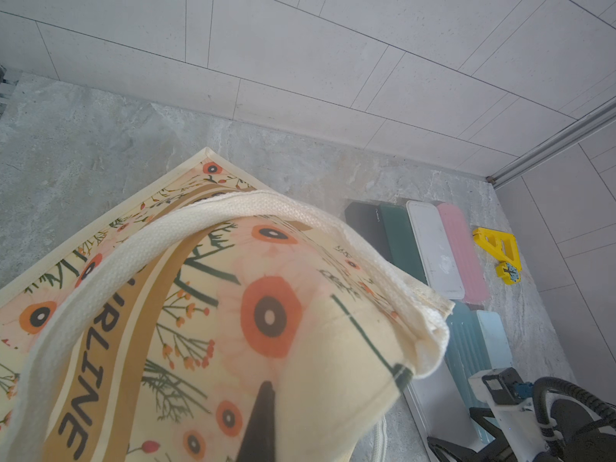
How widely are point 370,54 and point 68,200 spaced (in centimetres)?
52.8

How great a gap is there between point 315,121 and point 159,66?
1.012ft

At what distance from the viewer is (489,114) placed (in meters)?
0.637

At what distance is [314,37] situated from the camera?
439mm

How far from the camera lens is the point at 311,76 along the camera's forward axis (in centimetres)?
49.1

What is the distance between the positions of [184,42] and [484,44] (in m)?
0.513

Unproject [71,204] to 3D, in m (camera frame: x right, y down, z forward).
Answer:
(-0.331, -0.035, 0.324)

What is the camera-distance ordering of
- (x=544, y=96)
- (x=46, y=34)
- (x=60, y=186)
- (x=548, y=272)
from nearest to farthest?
1. (x=60, y=186)
2. (x=46, y=34)
3. (x=544, y=96)
4. (x=548, y=272)

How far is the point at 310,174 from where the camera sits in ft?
1.755

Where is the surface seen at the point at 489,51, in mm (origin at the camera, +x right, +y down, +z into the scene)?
(318, -299, 516)

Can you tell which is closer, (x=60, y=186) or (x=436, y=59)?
(x=60, y=186)

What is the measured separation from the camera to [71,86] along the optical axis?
1.302ft

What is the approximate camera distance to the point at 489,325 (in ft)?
1.793

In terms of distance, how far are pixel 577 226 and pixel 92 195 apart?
41.36 inches

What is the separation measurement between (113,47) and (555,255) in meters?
1.058

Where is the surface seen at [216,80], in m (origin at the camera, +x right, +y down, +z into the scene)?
(-0.170, -0.256, 0.461)

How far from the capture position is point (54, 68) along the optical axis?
390 mm

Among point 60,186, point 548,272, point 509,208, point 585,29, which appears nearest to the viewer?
point 60,186

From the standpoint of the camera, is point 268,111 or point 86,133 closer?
point 86,133

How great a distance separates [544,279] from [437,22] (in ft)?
2.174

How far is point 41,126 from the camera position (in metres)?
0.349

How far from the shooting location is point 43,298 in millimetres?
263

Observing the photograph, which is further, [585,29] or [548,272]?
[548,272]
